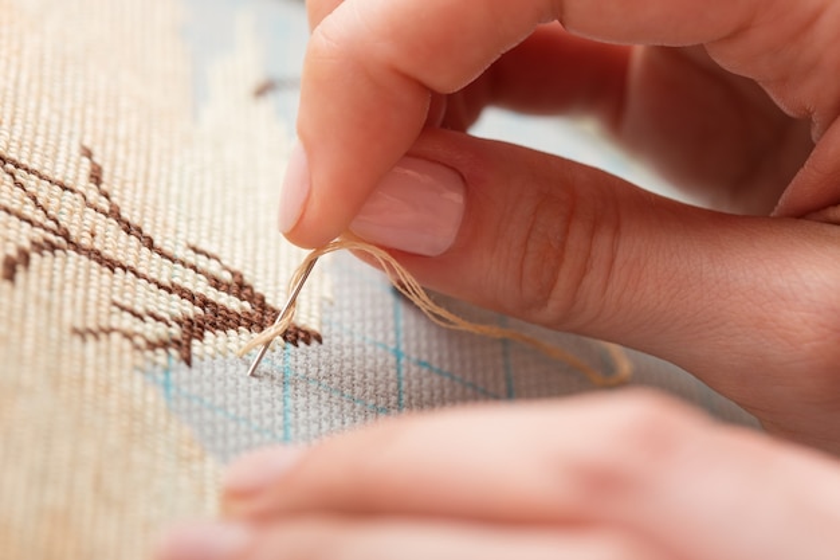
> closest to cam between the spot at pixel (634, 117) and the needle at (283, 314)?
needle at (283, 314)
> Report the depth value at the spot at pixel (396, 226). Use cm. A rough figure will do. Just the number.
19
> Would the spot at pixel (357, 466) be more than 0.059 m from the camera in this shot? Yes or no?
Yes.
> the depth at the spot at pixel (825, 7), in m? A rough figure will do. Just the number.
0.18
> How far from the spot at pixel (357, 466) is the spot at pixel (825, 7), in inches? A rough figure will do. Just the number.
4
